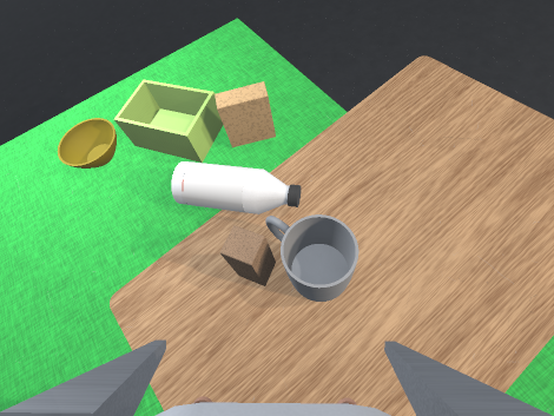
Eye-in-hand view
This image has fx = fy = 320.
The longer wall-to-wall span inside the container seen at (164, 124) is 126 millimetres.
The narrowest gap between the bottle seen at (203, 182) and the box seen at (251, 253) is 47 millimetres.
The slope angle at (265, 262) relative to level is 90 degrees.
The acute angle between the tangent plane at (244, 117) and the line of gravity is 0 degrees.
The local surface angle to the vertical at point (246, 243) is 90 degrees.
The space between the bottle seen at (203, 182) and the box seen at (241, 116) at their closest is 62 millimetres.
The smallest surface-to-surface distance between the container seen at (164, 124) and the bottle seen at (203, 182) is 27 millimetres.
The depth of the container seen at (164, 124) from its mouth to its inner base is 61 millimetres.
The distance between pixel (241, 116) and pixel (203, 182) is 119 millimetres.
